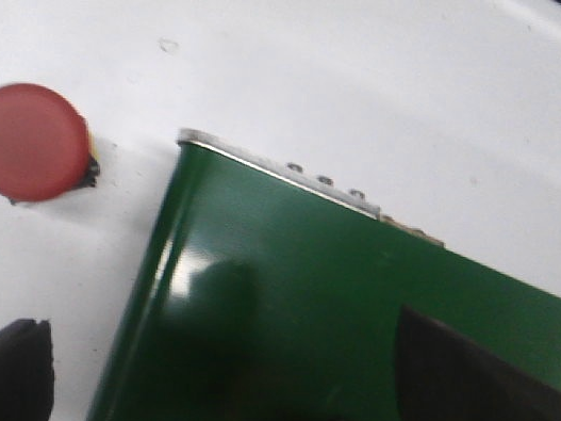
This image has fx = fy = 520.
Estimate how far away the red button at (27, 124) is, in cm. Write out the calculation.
Actual span: about 3.8 cm
Opposite edges: (27, 84), (27, 200)
Span in pixels = 200 - 84 = 116 px
Distance = focal length * actual span / span in pixels = 520 * 3.8 / 116 = 17.0 cm
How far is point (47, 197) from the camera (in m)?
0.18
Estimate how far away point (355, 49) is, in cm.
28.1
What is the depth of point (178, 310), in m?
0.19
